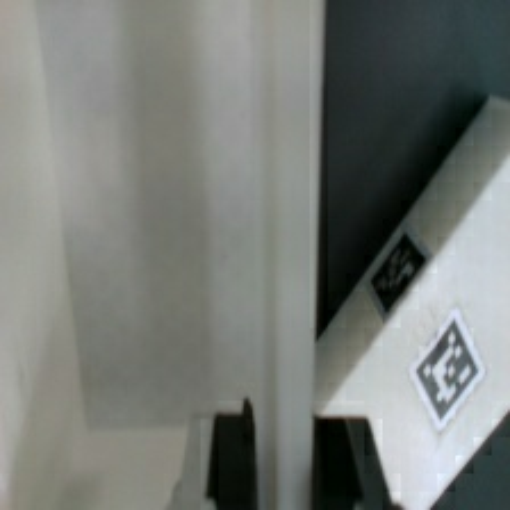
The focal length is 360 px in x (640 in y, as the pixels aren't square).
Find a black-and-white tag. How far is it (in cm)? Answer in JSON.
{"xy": [449, 367], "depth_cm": 15.5}
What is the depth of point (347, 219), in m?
0.17
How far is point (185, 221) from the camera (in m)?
0.14
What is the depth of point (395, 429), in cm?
15.9
